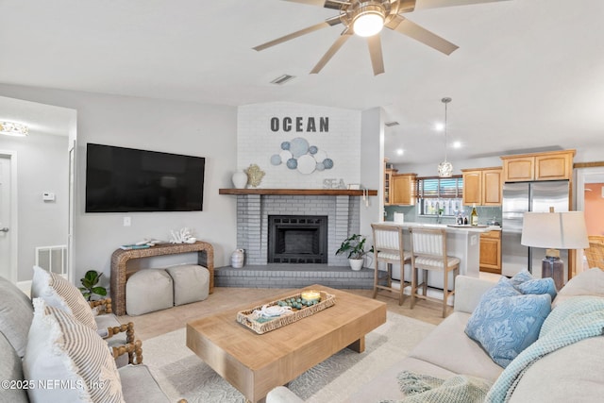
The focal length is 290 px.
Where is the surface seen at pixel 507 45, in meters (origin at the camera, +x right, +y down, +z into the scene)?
(1.72, -1.31, 2.43)

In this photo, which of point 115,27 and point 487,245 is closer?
point 115,27

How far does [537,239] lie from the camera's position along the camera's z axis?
2201 mm

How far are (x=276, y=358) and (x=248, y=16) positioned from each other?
7.57ft

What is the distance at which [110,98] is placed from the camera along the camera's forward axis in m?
3.45

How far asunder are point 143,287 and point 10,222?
239 centimetres

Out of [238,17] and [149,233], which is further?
[149,233]

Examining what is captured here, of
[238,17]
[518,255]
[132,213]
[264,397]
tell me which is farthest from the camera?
[518,255]

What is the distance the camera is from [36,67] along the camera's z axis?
260 cm

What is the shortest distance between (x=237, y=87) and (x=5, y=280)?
9.62 ft

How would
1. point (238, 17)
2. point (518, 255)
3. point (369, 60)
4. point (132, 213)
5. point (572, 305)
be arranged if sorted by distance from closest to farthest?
point (572, 305) < point (238, 17) < point (369, 60) < point (132, 213) < point (518, 255)

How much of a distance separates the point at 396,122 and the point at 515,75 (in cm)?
186

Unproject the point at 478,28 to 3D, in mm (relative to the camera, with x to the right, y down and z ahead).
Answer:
(1372, -1339, 2244)

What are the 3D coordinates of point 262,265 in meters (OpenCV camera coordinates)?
(-0.61, 0.99, 4.48)

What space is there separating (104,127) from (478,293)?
13.6 feet

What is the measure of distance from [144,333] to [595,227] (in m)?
9.09

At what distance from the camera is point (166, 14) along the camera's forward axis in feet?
6.73

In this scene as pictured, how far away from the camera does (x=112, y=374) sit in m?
1.10

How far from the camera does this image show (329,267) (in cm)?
440

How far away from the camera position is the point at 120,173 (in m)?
3.45

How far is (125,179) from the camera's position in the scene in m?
3.49

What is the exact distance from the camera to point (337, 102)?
4203 mm

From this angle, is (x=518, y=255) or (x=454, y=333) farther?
(x=518, y=255)
